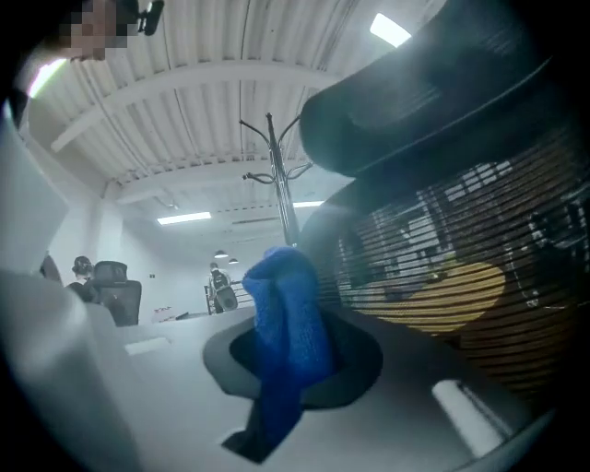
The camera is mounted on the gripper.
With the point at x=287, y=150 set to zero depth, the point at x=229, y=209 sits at 1.59 metres.
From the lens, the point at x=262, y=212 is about 4.26 metres away.
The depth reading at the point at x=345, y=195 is 0.13 metres.
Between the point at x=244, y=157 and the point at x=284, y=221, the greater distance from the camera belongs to the point at x=244, y=157.
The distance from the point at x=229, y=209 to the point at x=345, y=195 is 4.26 metres.
